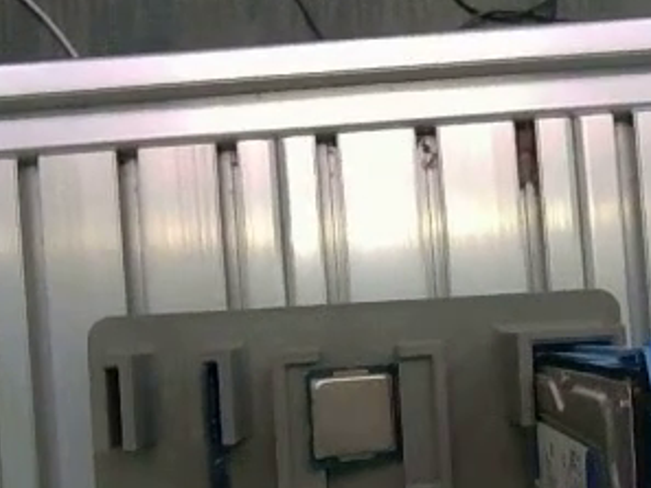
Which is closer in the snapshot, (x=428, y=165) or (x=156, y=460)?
(x=156, y=460)

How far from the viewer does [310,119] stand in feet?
1.167

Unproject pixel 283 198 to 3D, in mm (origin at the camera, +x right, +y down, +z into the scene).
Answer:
(-16, -18, 354)

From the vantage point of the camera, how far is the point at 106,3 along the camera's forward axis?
1261 millimetres

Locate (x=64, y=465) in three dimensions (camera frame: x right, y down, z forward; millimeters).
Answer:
(-103, 88, 348)

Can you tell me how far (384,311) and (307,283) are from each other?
3.4cm

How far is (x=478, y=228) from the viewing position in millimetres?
347

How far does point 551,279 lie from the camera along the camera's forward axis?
34.2cm

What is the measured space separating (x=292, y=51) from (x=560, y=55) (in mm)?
107

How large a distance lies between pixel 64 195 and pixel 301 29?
0.925 metres

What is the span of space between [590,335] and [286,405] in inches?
4.56

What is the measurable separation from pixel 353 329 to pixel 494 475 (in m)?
0.078

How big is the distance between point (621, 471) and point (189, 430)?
0.616 feet

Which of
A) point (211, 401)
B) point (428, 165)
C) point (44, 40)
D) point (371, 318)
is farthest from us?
point (44, 40)

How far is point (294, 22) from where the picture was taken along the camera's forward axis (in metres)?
1.240

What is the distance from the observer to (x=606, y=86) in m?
0.349

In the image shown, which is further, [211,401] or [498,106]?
[498,106]

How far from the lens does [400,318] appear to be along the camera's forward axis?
33.6 cm

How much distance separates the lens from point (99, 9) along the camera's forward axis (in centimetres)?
126.1

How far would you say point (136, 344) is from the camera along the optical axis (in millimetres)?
342

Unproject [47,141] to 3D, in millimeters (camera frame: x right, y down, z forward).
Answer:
(-111, -41, 361)

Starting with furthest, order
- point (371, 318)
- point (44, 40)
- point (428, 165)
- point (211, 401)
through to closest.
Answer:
point (44, 40)
point (428, 165)
point (371, 318)
point (211, 401)

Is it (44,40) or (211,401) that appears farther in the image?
(44,40)
